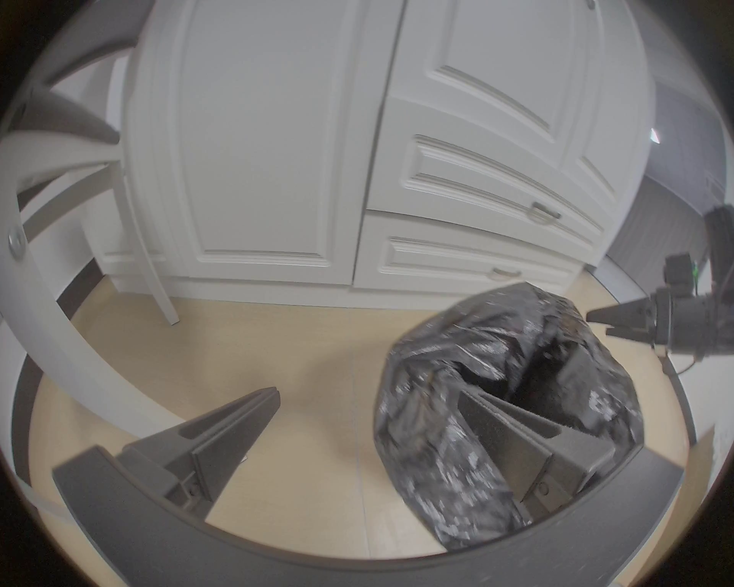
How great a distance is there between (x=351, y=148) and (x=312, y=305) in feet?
1.186

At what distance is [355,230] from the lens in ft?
1.165

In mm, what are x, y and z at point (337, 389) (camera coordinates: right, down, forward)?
(-55, 180, 350)

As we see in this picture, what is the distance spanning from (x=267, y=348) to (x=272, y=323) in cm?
6.8

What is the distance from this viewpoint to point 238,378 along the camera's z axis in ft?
1.065

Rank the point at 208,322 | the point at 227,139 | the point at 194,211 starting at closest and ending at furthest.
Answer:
the point at 227,139
the point at 194,211
the point at 208,322

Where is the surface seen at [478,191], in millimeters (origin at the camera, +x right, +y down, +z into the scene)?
(204, -187, 307)

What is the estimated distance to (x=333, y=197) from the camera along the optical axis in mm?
310

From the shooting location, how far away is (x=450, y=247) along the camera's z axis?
15.82 inches

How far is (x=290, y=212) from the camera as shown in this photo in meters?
0.319

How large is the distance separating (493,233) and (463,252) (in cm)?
8.0

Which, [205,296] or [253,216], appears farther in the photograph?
[205,296]

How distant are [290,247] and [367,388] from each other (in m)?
0.313

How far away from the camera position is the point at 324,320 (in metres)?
0.470

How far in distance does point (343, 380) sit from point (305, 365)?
8.1 cm

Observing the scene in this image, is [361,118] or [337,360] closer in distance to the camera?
[361,118]

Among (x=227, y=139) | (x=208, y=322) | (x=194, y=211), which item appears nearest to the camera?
(x=227, y=139)

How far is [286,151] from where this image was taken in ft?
0.821

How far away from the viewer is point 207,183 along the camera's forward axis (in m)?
0.257

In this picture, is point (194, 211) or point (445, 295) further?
point (445, 295)

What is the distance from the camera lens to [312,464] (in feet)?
0.799

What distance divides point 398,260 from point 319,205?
0.631 ft

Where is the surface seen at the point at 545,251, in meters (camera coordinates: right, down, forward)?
(0.485, -0.115, 0.416)
